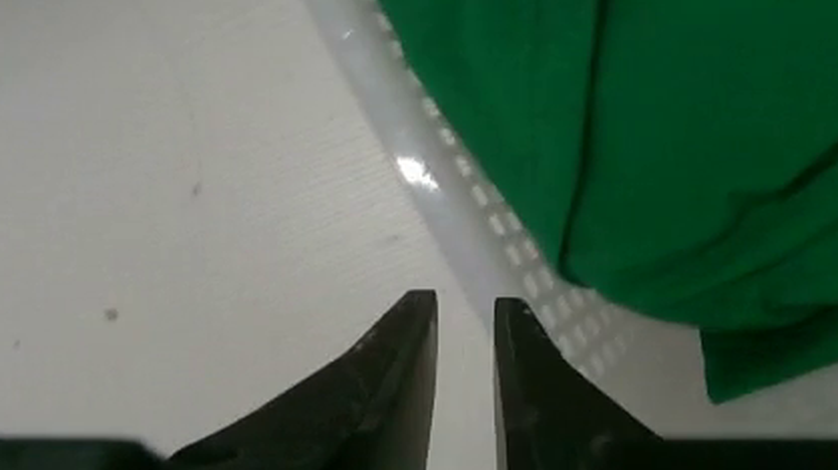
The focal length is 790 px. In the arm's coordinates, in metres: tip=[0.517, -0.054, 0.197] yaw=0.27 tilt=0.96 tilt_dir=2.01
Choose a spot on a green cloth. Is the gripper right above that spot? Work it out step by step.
Green cloth: at (768, 11)
Going straight down, the gripper lands at: (461, 316)
Offset right in the picture ≈ 0.062 m
Offset up in the picture ≈ 0.074 m
Picture right, in the arm's axes = (cos(yaw), sin(yaw)) = (cos(0.27), sin(0.27)) = (0.964, 0.267)
Picture up, in the arm's axes = (-sin(yaw), cos(yaw)) = (-0.267, 0.964)
Move = offset right × picture right + offset up × picture up = 0.062 × (0.964, 0.267) + 0.074 × (-0.267, 0.964) = (0.040, 0.088) m
Goal = tip + move = (0.517, -0.054) + (0.040, 0.088) = (0.557, 0.034) m
Distance to move = √(0.040² + 0.088²) = 0.097 m
Lined up (within 0.02 m)? 0.097 ≥ 0.02, so no
